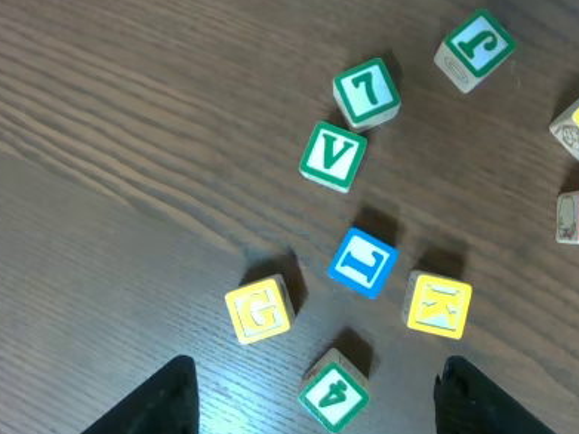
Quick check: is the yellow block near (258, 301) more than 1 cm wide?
yep

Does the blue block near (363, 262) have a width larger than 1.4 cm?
yep

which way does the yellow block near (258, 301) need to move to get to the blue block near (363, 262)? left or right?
right

